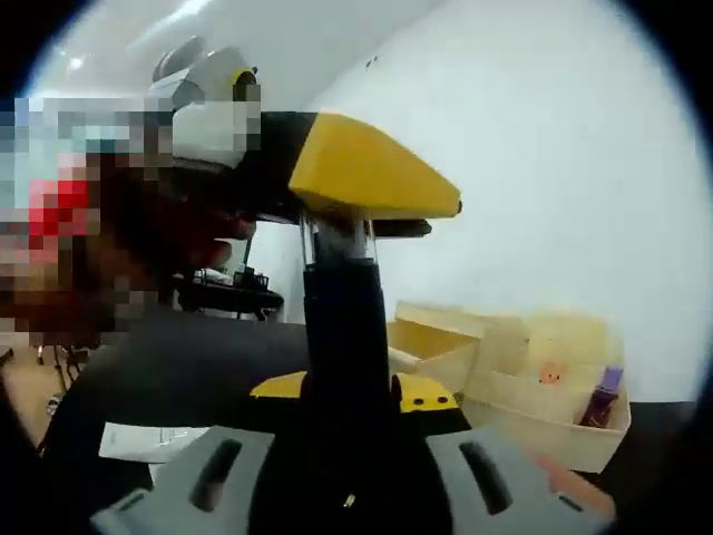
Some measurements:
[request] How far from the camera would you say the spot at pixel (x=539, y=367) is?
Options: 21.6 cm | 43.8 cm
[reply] 21.6 cm
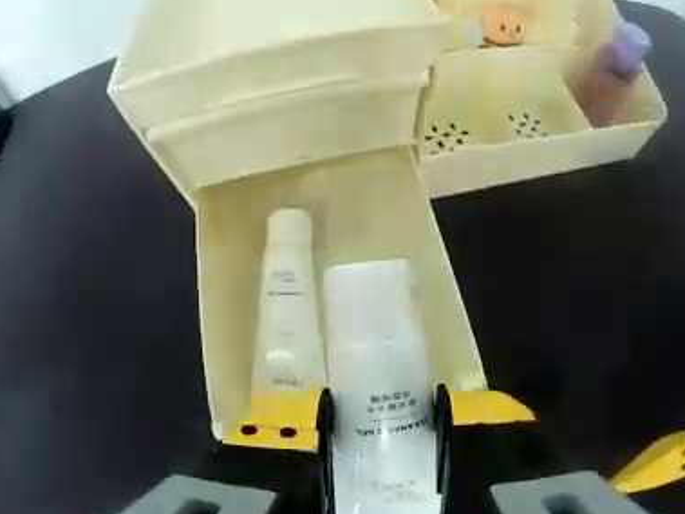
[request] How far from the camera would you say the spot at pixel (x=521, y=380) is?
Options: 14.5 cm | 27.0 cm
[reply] 14.5 cm
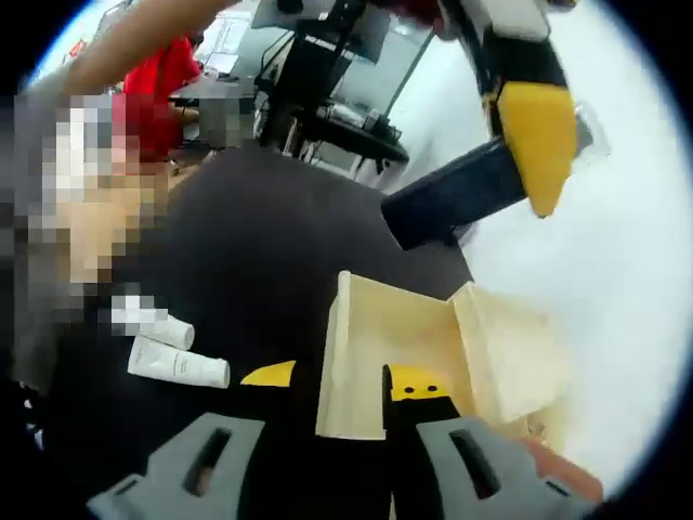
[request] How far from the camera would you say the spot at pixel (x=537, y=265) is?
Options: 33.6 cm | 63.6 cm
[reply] 33.6 cm
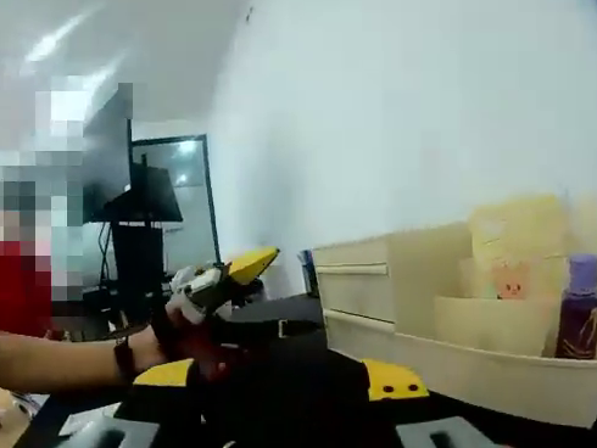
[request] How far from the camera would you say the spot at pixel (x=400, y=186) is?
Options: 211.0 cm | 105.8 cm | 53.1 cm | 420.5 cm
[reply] 53.1 cm
